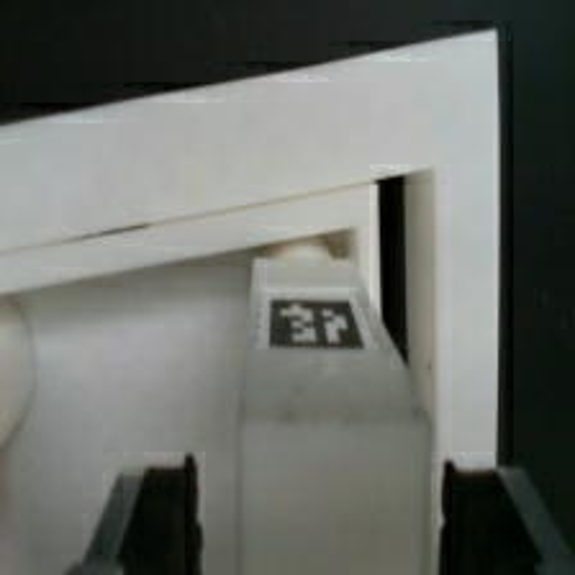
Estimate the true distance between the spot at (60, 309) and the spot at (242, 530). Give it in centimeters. 12.0 centimeters
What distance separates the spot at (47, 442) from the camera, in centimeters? 16.2 centimeters
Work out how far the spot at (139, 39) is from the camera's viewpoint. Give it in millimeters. 144 millimeters
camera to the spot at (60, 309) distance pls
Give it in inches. 6.1 inches
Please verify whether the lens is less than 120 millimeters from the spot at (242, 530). yep
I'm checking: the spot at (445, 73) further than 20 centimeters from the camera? nope
